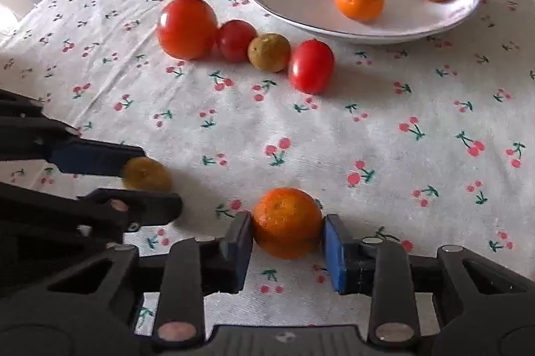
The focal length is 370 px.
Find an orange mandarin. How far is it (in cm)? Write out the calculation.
Pixel: (287, 221)
Edges: (288, 187), (288, 259)
Apparent size = 259 - 187 = 72 px
Real size ~ 2.8 cm
Depth = focal length * real size / apparent size = 370 * 2.8 / 72 = 14.4 cm
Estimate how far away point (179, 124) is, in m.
0.220
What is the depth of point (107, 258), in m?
0.080
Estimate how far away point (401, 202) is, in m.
0.180
